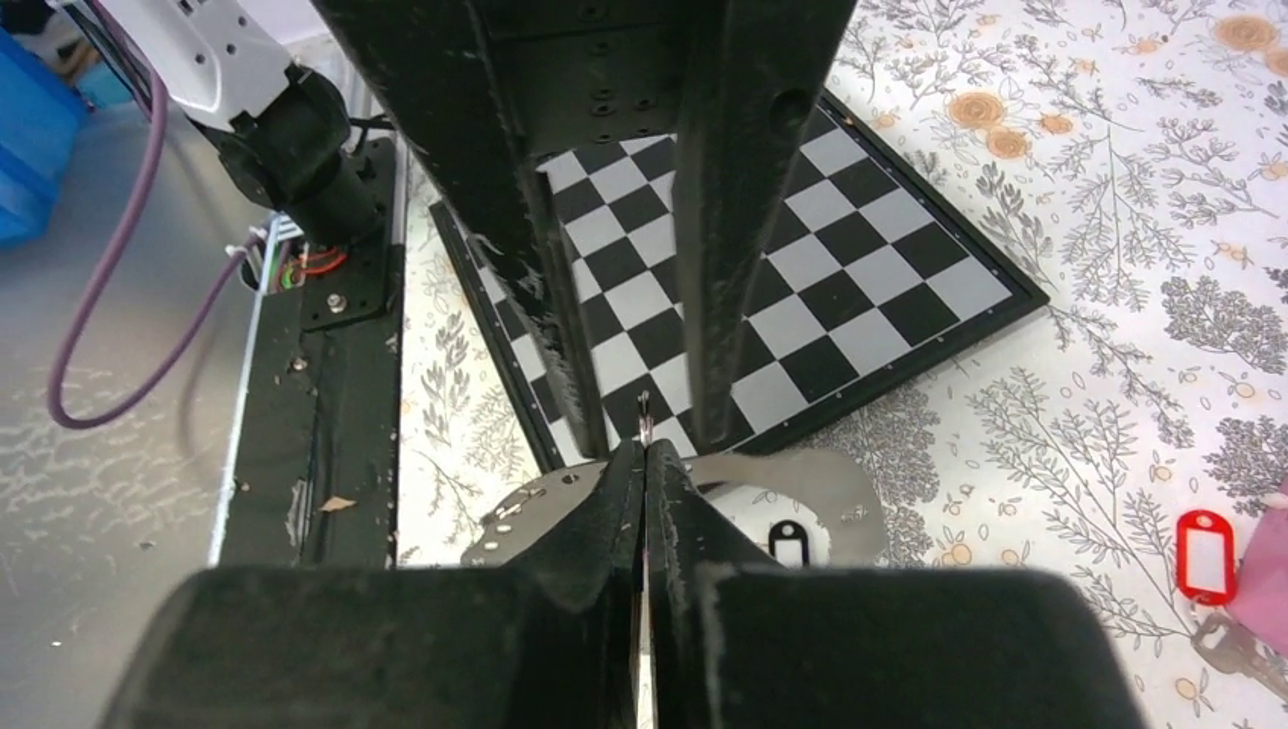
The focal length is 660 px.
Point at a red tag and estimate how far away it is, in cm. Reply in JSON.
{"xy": [1205, 532], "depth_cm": 33.0}
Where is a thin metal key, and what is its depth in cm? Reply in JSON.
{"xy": [1232, 656], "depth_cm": 30.7}
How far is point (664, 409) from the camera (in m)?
0.400
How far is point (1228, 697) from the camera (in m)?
0.301
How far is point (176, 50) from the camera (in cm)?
37.4
